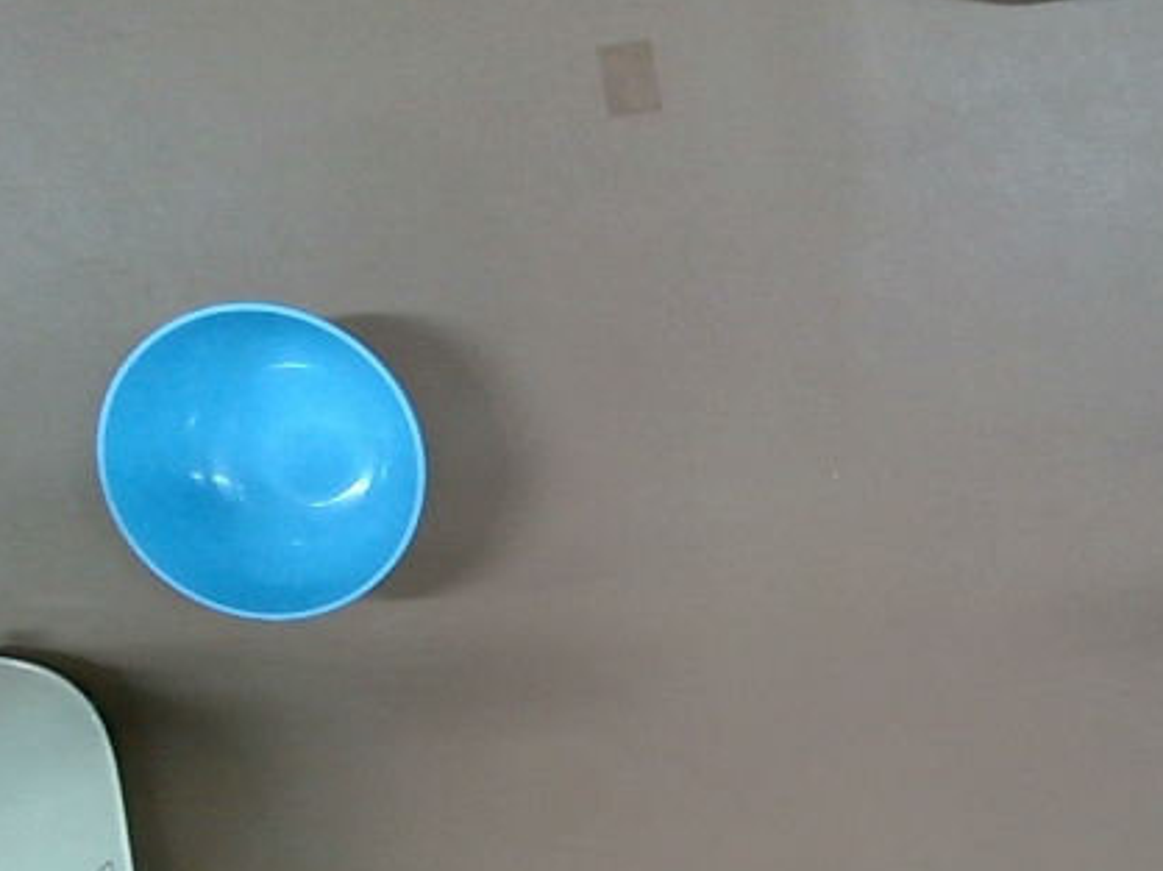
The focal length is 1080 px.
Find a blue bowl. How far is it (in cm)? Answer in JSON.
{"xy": [262, 452], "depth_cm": 49.1}
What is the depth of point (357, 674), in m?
0.528
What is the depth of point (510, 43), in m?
0.466
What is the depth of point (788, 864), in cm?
56.2
